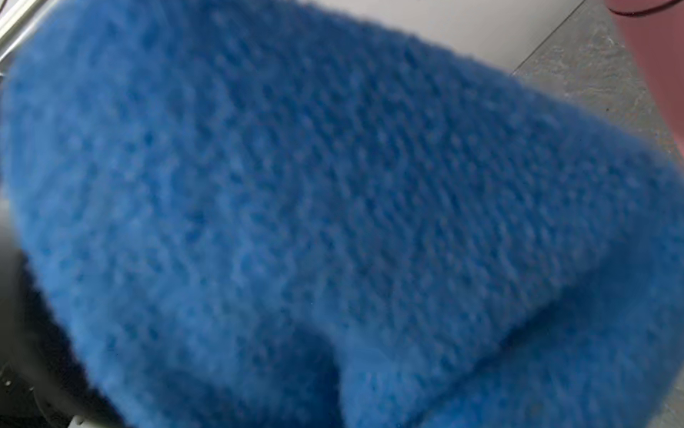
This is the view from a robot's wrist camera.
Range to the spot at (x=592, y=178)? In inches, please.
2.2 in.

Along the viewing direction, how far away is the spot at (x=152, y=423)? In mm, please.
71 mm.

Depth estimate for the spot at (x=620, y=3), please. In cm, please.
22.3 cm.

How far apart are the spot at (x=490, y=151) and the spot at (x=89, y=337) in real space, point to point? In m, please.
0.047 m.

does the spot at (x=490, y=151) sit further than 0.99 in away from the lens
Yes.

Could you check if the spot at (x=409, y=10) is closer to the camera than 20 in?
No.

